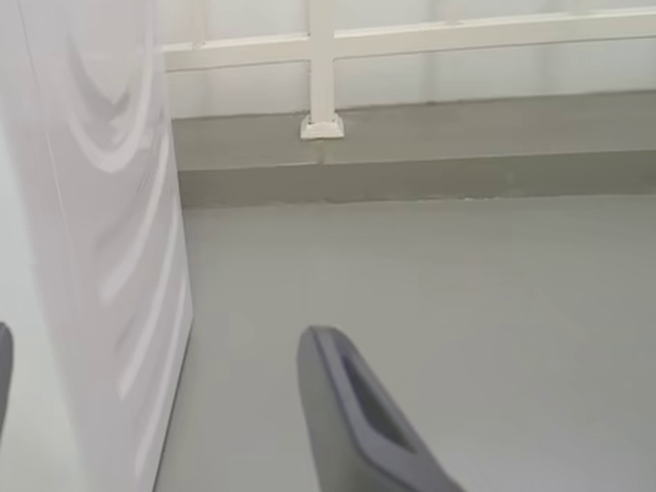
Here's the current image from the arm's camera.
Work out how far the surface at (615, 179) is from the camera's viewpoint. A rough figure will do.
The surface at (615, 179) sits about 1.3 metres away.
Range to the surface at (610, 3)? A rough figure will do.
Around 1.3 metres.
At what distance from the camera does the surface at (454, 56) appear? A rough figure will do.
I'd estimate 1.4 metres.
What's the z-distance of the surface at (271, 86) from the camera? A rough figure will do.
It's roughly 1.4 metres from the lens.
